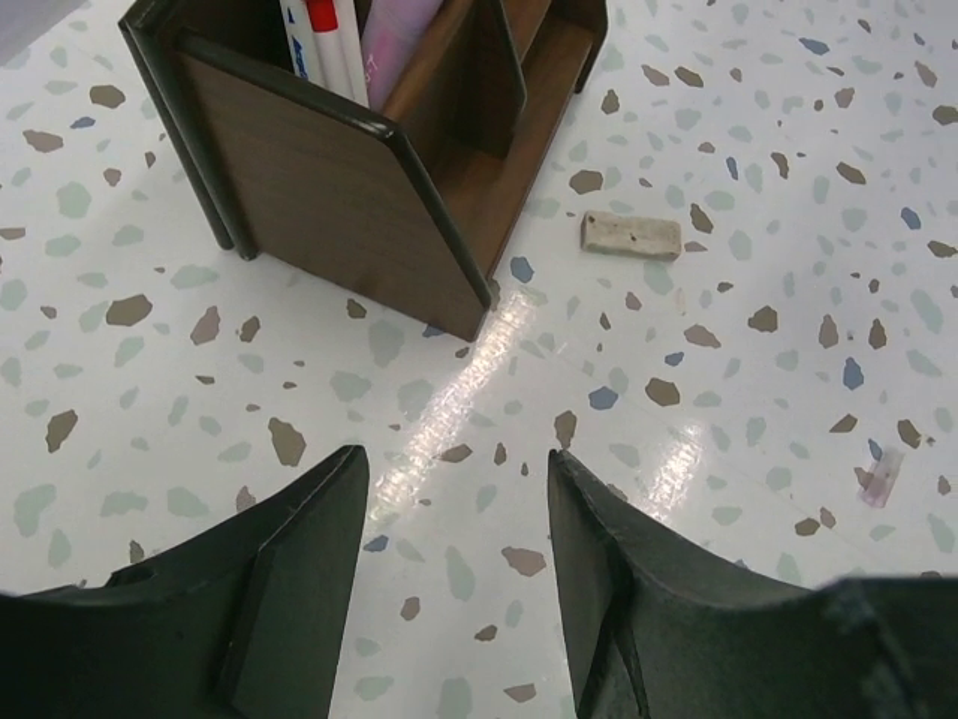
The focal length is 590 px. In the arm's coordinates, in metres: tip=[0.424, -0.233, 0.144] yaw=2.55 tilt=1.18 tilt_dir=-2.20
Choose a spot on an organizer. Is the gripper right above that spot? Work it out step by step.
Organizer: at (394, 202)
Where the gripper would land: (442, 510)
Offset right in the picture ≈ -0.022 m
Offset up in the picture ≈ 0.095 m
Picture right, in the arm's axes = (cos(yaw), sin(yaw)) = (cos(2.55), sin(2.55)) = (-0.830, 0.558)
Picture up, in the arm's axes = (-sin(yaw), cos(yaw)) = (-0.558, -0.830)
Move = offset right × picture right + offset up × picture up = -0.022 × (-0.830, 0.558) + 0.095 × (-0.558, -0.830) = (-0.035, -0.091) m
New position = tip + move = (0.424, -0.233) + (-0.035, -0.091) = (0.389, -0.324) m
Length of the move = √((-0.035)² + (-0.091)²) = 0.097 m
Lined up (within 0.02 m)? 0.097 ≥ 0.02, so no
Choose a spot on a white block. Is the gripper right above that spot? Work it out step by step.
White block: at (650, 238)
Where the gripper would land: (442, 510)
Offset right in the picture ≈ 0.110 m
Offset up in the picture ≈ 0.144 m
Picture right, in the arm's axes = (cos(yaw), sin(yaw)) = (cos(2.55), sin(2.55)) = (-0.830, 0.558)
Picture up, in the arm's axes = (-sin(yaw), cos(yaw)) = (-0.558, -0.830)
Move = offset right × picture right + offset up × picture up = 0.110 × (-0.830, 0.558) + 0.144 × (-0.558, -0.830) = (-0.172, -0.058) m
New position = tip + move = (0.424, -0.233) + (-0.172, -0.058) = (0.252, -0.291) m
Length of the move = √((-0.172)² + (-0.058)²) = 0.182 m
Lined up (within 0.02 m)? 0.182 ≥ 0.02, so no
